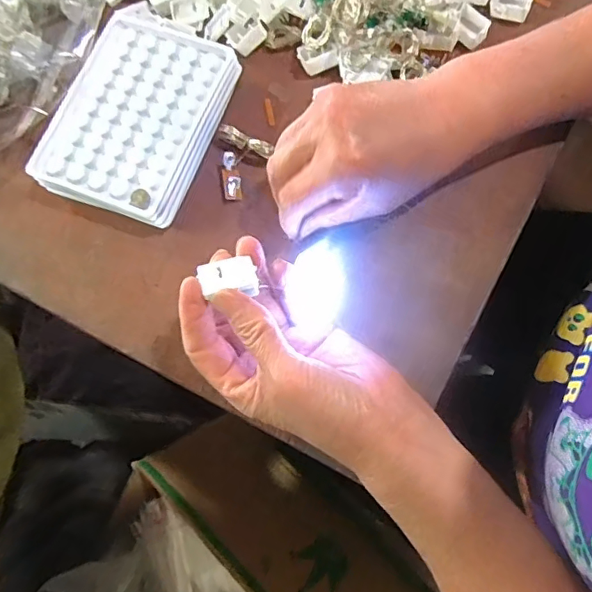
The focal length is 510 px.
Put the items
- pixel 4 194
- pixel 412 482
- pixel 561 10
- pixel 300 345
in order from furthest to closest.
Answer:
pixel 4 194 > pixel 561 10 > pixel 300 345 > pixel 412 482

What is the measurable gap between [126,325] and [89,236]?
7.2cm

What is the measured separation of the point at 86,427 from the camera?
0.59m

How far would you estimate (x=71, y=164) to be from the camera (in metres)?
0.36

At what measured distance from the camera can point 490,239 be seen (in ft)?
1.01

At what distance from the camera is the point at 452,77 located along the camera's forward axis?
27.4 cm

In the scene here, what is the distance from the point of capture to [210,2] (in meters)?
0.40

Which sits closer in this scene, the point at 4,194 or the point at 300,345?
the point at 300,345

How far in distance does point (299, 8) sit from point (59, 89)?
18.9 cm

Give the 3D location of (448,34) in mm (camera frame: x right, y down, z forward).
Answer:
(105, -174, 343)

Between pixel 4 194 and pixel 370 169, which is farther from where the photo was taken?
pixel 4 194

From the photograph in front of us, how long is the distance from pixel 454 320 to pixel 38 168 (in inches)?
11.34

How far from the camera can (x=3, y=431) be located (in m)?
0.48

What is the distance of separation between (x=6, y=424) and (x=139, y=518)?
206mm

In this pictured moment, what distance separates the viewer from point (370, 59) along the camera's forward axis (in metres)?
0.35

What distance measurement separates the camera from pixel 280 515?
0.55 m

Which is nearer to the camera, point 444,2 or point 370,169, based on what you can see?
point 370,169

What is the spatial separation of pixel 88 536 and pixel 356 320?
609 millimetres

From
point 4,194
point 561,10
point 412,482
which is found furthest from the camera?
point 4,194

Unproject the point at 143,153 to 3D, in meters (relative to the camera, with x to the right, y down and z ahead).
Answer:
(-0.094, -0.091, 0.357)

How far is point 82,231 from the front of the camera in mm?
380

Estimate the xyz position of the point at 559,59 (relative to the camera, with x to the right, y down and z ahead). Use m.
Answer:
(0.146, -0.129, 0.270)

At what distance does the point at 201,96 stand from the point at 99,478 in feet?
2.00
